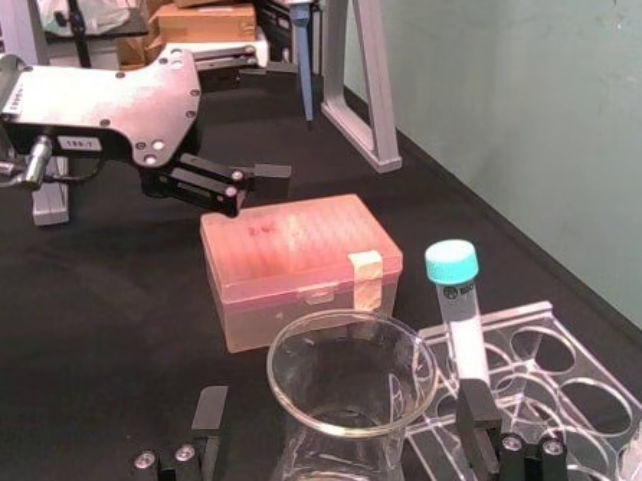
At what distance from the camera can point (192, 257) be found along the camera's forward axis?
0.43 meters

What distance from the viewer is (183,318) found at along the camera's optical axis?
1.233 feet

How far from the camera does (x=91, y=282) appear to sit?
40.1 centimetres

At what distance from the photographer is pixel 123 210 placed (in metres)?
0.48

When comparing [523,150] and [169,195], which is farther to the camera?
[523,150]

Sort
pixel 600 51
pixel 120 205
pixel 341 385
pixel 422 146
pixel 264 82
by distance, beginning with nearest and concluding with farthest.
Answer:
1. pixel 341 385
2. pixel 264 82
3. pixel 120 205
4. pixel 600 51
5. pixel 422 146

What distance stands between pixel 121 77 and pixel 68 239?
0.19m

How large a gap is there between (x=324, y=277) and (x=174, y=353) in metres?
0.10

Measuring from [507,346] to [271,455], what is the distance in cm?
13.1

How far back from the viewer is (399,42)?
1304 mm

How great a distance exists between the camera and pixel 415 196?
1.709 ft

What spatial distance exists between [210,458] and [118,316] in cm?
26.0

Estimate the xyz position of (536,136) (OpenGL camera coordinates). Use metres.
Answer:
(0.364, 0.177, -0.950)

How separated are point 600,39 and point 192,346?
0.73 meters

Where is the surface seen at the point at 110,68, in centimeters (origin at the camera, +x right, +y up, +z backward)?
(-46.6, 38.1, -122.7)

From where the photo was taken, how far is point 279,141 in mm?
609

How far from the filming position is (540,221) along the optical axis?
98.6cm

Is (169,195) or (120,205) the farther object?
(120,205)

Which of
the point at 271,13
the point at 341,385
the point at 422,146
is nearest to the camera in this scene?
the point at 341,385

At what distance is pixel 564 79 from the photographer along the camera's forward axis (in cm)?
86.0

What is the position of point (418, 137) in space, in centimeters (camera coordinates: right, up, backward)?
(22.7, 24.2, -131.7)

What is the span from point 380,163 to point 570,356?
10.53 inches

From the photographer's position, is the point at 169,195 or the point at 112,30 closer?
the point at 169,195
